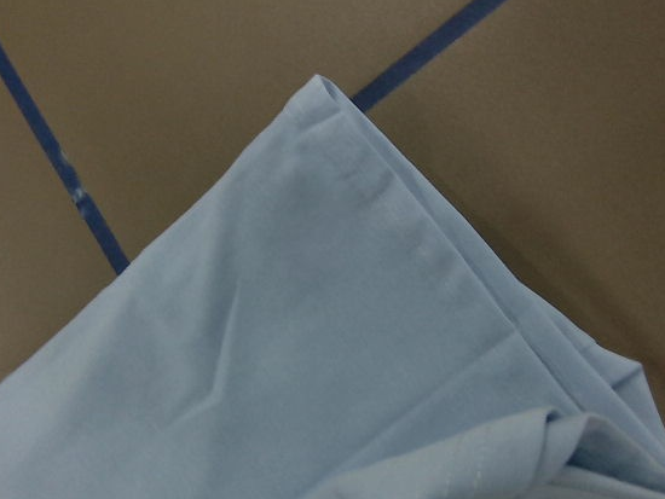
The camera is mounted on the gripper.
Question: Please tell me the depth of the spot at pixel (475, 305) as seen from the camera. (in cm)
Answer: 23.4 centimeters

Question: From the camera's point of view, which is nearer: the spot at pixel (646, 203) or the spot at pixel (51, 424)?
Answer: the spot at pixel (646, 203)

Question: how far away is the spot at pixel (195, 228) from the camera in this shot
(in cm)
Answer: 27.0 centimeters

Question: Which one is less deep in the scene, the spot at pixel (203, 493) or the spot at pixel (600, 326)?
Answer: the spot at pixel (600, 326)

Question: how far away is the spot at pixel (455, 328) from the camera in this shot
(in cm)
Answer: 23.6 centimeters

Question: The spot at pixel (475, 305) from the spot at pixel (51, 424), distance, in cm?
Answer: 22.0 centimeters

